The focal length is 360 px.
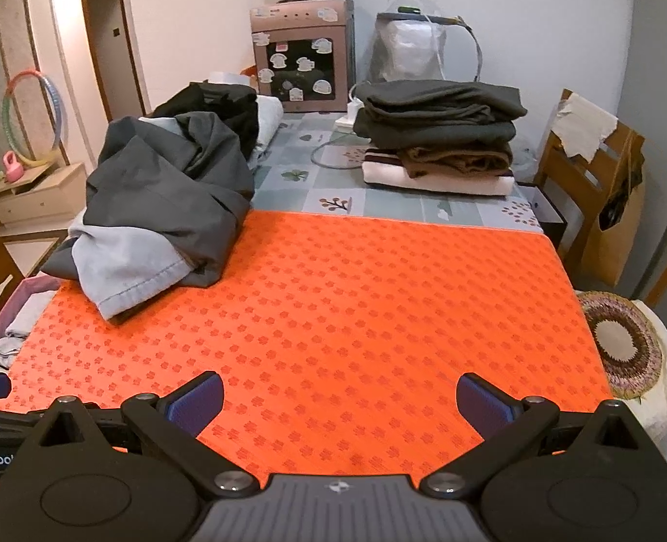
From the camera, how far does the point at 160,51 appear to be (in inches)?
44.74

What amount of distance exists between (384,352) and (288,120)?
839 millimetres

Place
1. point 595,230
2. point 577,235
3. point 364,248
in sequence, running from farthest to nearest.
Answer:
point 577,235 → point 595,230 → point 364,248

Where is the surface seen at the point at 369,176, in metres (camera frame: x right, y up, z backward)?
(0.062, 0.164, -0.615)

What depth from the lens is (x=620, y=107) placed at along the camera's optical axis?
98.3cm

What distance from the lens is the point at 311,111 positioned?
103.3 centimetres

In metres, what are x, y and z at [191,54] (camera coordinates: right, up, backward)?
(-0.551, 0.847, -1.143)

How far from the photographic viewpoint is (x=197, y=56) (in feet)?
3.767

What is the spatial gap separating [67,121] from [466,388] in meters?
3.366

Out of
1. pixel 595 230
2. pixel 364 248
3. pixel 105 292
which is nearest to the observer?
pixel 105 292

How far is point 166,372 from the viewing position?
13.86 inches

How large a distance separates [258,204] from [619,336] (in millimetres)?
946

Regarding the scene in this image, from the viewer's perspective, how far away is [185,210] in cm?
45.2

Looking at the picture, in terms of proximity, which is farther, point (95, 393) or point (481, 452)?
point (95, 393)

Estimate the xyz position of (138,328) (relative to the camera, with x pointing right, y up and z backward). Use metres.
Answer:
(-0.246, -0.069, -0.405)

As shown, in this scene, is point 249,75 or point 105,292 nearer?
point 105,292

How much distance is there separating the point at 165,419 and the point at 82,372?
39.7 centimetres

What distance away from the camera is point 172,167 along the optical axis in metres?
0.495

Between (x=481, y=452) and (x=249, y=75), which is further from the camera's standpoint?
(x=249, y=75)

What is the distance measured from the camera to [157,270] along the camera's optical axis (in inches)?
16.72

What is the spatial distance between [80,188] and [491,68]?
9.673 feet

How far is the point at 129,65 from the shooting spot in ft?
8.785

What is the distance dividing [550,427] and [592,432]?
0.012 meters
